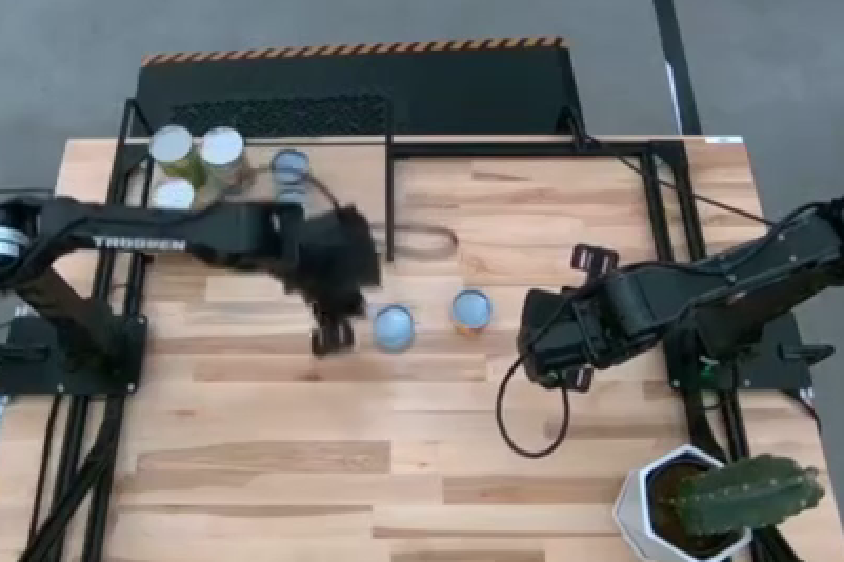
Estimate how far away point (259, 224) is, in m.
0.73
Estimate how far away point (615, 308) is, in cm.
66.5
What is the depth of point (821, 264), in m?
0.63
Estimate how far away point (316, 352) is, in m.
0.83
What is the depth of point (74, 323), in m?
0.86
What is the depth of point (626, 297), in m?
0.66
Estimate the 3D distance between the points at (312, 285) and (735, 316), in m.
0.55
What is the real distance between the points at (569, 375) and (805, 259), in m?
0.30
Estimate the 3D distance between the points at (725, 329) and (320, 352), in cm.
53.0
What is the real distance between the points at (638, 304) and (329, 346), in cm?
36.4
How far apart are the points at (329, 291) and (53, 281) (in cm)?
32.4
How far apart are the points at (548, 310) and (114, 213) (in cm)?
49.7
